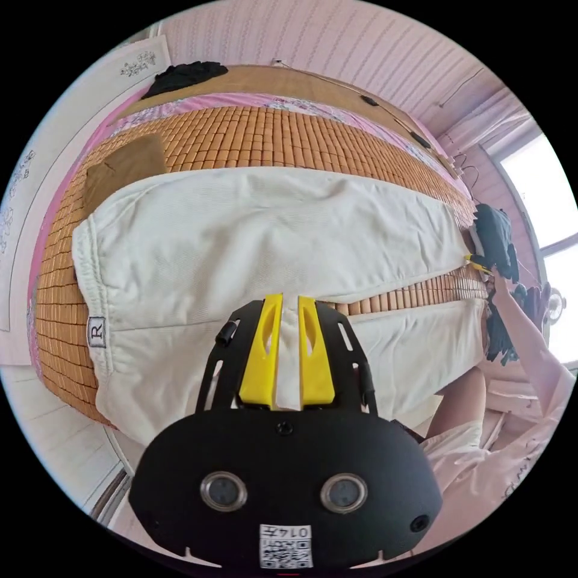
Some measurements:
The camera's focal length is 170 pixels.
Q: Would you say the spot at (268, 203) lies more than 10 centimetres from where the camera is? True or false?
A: True.
